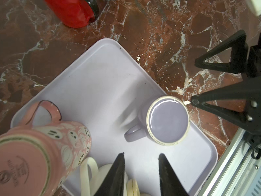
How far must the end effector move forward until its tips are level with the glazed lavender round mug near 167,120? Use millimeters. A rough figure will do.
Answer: approx. 81 millimeters
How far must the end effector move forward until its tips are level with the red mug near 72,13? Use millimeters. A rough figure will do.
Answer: approx. 202 millimeters
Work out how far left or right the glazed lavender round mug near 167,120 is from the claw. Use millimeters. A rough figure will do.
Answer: right 41 millimeters
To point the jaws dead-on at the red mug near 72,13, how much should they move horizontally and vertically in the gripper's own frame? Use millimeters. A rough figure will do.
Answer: left 137 millimeters / up 129 millimeters
